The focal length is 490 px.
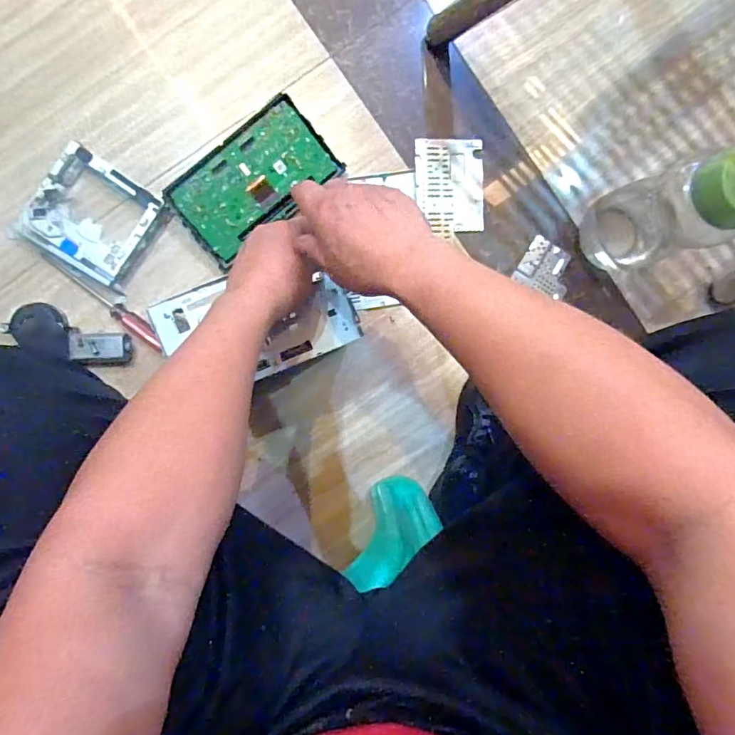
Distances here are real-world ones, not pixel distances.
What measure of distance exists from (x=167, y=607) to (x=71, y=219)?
590 mm

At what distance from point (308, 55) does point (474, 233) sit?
33.3 cm

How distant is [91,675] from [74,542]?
6.3 centimetres

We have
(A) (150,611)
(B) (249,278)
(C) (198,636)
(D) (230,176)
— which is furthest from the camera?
(D) (230,176)

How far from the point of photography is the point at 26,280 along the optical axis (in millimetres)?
651

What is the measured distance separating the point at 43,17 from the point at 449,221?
0.61 m

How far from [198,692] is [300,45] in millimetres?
739

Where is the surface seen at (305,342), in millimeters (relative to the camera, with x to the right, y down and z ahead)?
(-66, -27, 527)

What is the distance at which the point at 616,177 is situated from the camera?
70.4 centimetres

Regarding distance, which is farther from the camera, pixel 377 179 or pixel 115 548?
pixel 377 179

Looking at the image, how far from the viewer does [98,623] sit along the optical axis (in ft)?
0.73

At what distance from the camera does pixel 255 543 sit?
0.39 meters

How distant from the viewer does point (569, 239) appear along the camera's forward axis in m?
0.70

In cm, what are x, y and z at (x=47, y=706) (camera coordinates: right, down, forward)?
(-12.5, 13.2, 19.1)

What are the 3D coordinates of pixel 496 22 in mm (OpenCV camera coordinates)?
(179, -480, 682)

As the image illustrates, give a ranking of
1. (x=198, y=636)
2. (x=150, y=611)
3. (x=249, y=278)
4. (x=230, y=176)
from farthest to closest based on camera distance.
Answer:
1. (x=230, y=176)
2. (x=249, y=278)
3. (x=198, y=636)
4. (x=150, y=611)

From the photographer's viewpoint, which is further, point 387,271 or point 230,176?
point 230,176

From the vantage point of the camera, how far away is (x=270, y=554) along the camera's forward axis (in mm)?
400

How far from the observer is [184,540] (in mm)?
277

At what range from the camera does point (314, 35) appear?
0.67 m

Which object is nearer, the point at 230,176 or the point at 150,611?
the point at 150,611

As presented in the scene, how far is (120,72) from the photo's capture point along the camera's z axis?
26.18 inches

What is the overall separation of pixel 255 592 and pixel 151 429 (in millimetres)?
164
